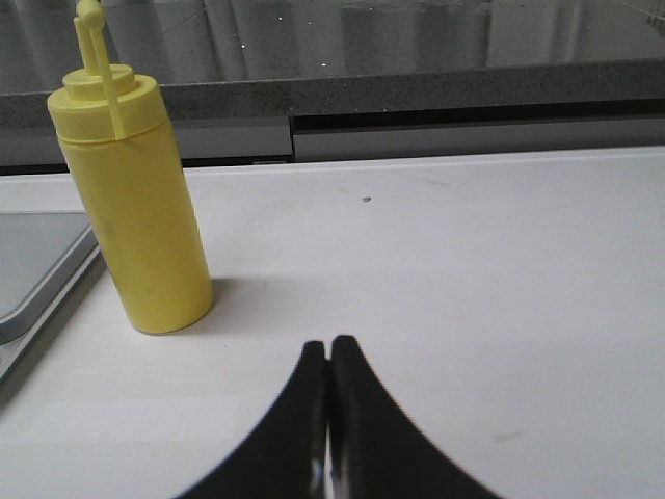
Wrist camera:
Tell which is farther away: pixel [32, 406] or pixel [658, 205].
pixel [658, 205]
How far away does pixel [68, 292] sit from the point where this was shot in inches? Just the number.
14.9
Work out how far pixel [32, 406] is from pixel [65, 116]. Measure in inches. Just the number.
6.9
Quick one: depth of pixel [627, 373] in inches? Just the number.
11.9
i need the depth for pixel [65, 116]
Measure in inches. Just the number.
10.7
